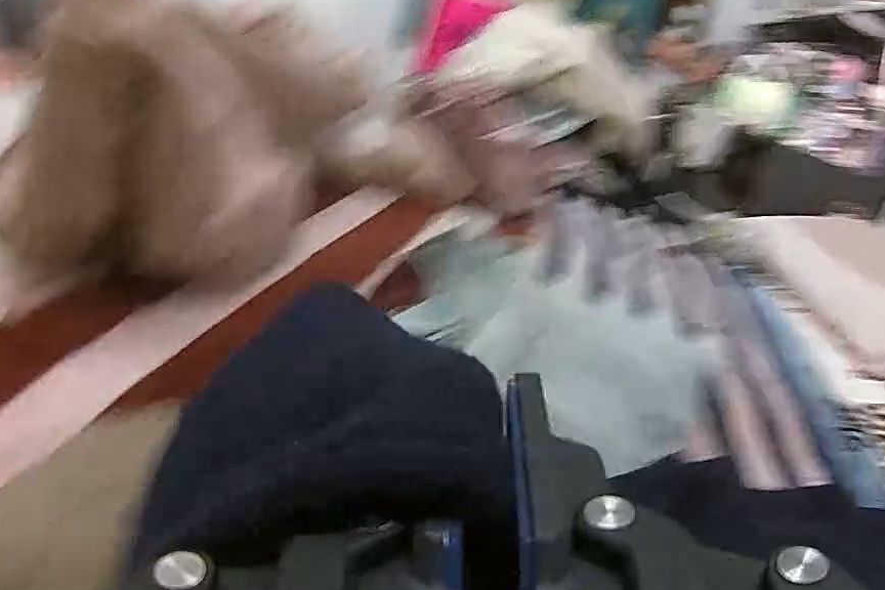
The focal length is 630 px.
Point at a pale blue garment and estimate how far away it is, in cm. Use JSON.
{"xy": [624, 379], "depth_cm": 45.4}
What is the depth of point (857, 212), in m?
1.477
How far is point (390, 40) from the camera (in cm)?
304.7
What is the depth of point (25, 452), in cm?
28.1
